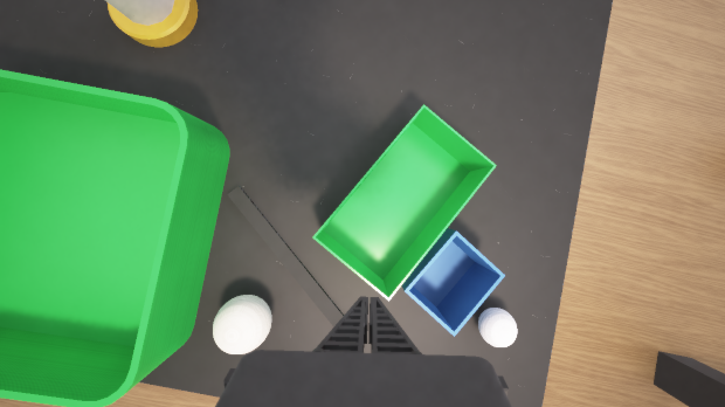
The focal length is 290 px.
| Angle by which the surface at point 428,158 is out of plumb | 90 degrees |
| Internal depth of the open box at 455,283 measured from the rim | 6.3 centimeters |
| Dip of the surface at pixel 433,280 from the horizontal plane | 0 degrees |
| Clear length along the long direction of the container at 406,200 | 16.9 centimeters |
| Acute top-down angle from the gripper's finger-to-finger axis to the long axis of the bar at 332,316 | 49 degrees |
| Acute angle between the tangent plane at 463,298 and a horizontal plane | 90 degrees |
